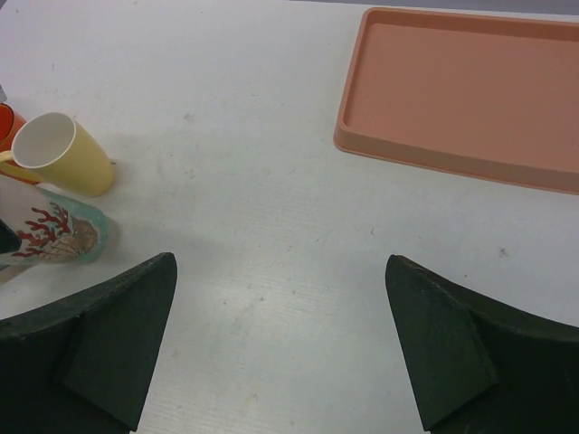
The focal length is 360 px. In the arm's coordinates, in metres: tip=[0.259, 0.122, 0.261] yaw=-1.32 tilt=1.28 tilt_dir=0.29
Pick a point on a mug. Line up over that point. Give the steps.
Mug: at (47, 146)
Where the gripper would land: (319, 327)
Error right in the picture ≈ -0.334 m
Error up in the picture ≈ 0.218 m
Picture right, in the arm's axes = (cos(yaw), sin(yaw)) = (cos(-1.32), sin(-1.32)) = (0.248, -0.969)
Picture up, in the arm's axes = (-sin(yaw), cos(yaw)) = (0.969, 0.248)
Move = error right × picture right + error up × picture up = -0.334 × (0.248, -0.969) + 0.218 × (0.969, 0.248) = (0.128, 0.378) m
Goal = tip + move = (0.259, 0.122) + (0.128, 0.378) = (0.387, 0.500) m
Length of the move = √(0.128² + 0.378²) = 0.399 m
Lined up before moving (within 0.02 m)? 0.399 ≥ 0.02, so no
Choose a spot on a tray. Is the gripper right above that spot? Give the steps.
Tray: at (471, 95)
Where the gripper would land: (319, 327)
Error right in the picture ≈ 0.210 m
Error up in the picture ≈ 0.283 m
Picture right, in the arm's axes = (cos(yaw), sin(yaw)) = (cos(-1.32), sin(-1.32)) = (0.248, -0.969)
Picture up, in the arm's axes = (-sin(yaw), cos(yaw)) = (0.969, 0.248)
Move = error right × picture right + error up × picture up = 0.210 × (0.248, -0.969) + 0.283 × (0.969, 0.248) = (0.326, -0.133) m
Goal = tip + move = (0.259, 0.122) + (0.326, -0.133) = (0.585, -0.011) m
Length of the move = √(0.326² + (-0.133)²) = 0.352 m
Lined up (within 0.02 m)? 0.352 ≥ 0.02, so no
